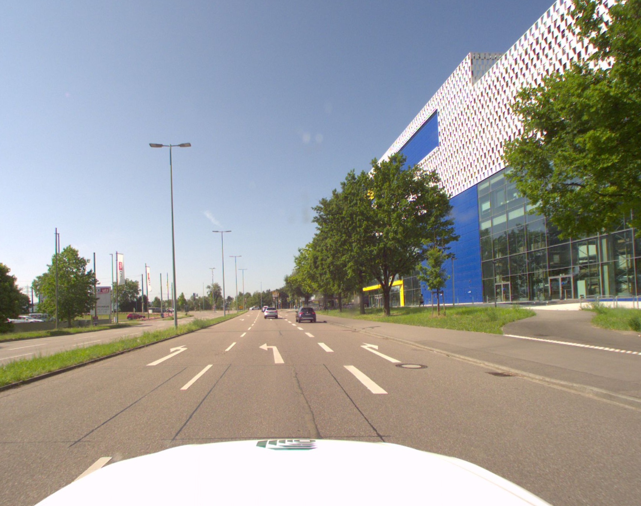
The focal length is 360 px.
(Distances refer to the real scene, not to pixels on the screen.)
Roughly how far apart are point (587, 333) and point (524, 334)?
180 cm

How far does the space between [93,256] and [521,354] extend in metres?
50.7

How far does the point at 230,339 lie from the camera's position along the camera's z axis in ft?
53.6

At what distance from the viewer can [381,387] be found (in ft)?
21.3

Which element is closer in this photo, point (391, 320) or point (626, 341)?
point (626, 341)

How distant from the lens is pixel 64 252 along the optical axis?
139 ft

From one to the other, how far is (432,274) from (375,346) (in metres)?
14.7

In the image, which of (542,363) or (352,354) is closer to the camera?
(542,363)

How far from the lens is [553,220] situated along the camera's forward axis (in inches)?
785

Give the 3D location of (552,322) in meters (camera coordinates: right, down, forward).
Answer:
(10.37, 3.19, 17.50)

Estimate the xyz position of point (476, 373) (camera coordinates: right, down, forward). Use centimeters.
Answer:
(334, 260, 801)

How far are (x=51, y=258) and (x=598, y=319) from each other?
51326mm

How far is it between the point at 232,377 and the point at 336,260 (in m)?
37.2

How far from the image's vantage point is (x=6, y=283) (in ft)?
93.9

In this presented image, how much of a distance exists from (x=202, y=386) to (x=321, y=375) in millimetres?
2446

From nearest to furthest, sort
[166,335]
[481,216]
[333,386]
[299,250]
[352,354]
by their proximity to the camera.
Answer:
[333,386]
[352,354]
[166,335]
[481,216]
[299,250]

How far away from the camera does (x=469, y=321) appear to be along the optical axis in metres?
19.7

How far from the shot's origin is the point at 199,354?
11.0 metres

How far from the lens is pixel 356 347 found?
42.8 ft

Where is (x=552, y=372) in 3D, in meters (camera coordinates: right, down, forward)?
(4.62, 2.42, 7.63)

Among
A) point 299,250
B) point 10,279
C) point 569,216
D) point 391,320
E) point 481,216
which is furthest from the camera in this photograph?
point 299,250

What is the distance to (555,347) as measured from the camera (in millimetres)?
10811

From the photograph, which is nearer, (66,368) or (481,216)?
(66,368)
